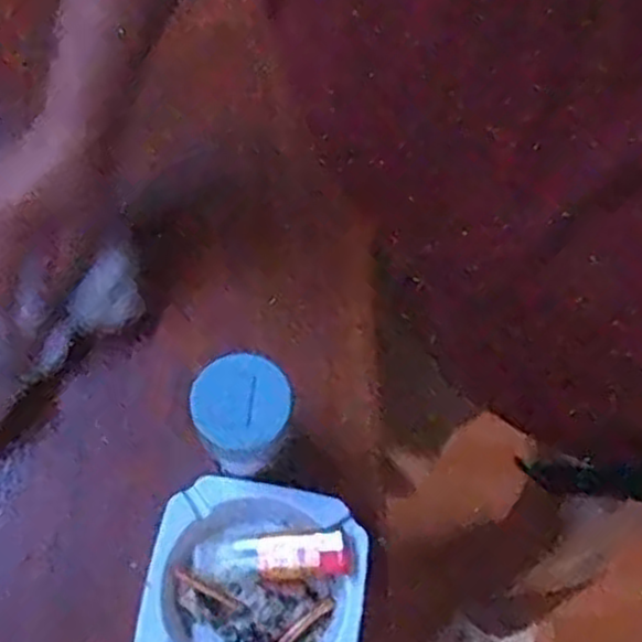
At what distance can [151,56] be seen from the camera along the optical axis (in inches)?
18.39

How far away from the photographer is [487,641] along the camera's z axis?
1.085 metres

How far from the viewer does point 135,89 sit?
471 mm

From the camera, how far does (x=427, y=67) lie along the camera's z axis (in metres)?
0.482

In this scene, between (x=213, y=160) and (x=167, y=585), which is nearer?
(x=167, y=585)

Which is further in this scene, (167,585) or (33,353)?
(33,353)

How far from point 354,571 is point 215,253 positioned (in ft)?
0.654

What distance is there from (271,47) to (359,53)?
0.165ft

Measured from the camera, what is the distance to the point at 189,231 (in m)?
0.497

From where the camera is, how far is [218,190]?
496mm

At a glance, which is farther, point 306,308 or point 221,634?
point 306,308

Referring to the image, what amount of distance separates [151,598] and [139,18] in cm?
30.9

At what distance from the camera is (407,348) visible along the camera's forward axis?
50.2 cm

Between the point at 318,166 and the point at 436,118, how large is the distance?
0.073 meters

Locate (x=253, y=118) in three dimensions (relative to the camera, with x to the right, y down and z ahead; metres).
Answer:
(-0.040, -0.119, 0.491)

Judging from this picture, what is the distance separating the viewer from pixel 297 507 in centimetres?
44.3

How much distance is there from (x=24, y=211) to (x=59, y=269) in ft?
0.127

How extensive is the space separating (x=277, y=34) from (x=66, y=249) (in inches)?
6.85

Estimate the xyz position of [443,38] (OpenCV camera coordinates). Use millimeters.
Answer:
(69, -159, 476)

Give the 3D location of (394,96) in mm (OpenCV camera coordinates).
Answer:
(42, -130, 488)

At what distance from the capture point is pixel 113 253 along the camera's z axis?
48.8 cm
